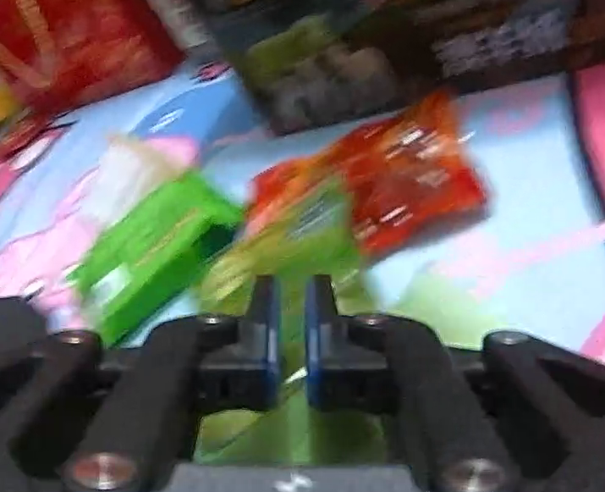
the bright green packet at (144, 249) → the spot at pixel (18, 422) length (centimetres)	18
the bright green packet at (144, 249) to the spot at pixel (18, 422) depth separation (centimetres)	18
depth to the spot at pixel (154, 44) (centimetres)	44
